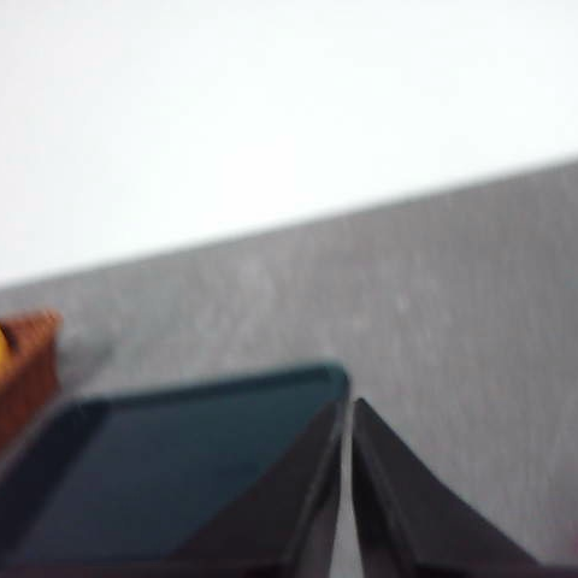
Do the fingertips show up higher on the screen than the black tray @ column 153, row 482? Yes.
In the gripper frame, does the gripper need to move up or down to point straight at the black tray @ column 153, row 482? Down.
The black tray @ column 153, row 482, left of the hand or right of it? Left.
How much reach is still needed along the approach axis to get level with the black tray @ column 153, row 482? 19.3 centimeters.
